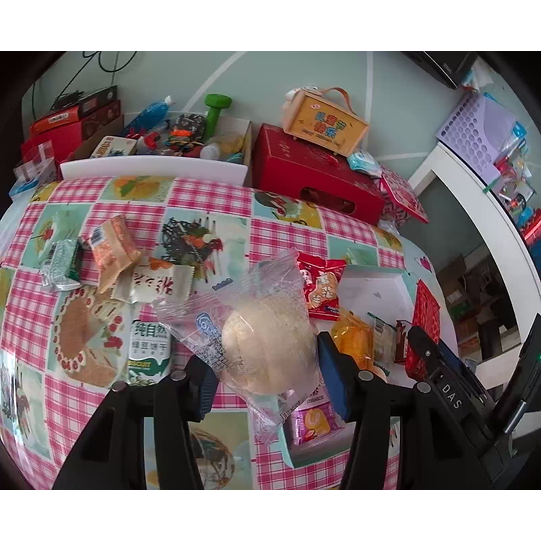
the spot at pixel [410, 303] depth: 320 millimeters
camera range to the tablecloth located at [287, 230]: 302 millimeters
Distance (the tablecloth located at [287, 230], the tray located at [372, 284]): 167 millimeters
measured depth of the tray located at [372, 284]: 320 millimeters
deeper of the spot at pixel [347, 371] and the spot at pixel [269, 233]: the spot at pixel [269, 233]
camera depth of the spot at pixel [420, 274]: 394 millimeters
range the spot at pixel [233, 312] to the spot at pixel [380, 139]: 747 millimeters
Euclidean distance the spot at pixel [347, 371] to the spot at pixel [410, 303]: 330 millimeters
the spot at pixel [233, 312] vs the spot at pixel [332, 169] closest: the spot at pixel [233, 312]
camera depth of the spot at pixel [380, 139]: 500 millimeters
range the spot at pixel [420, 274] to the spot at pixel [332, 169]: 323 millimeters
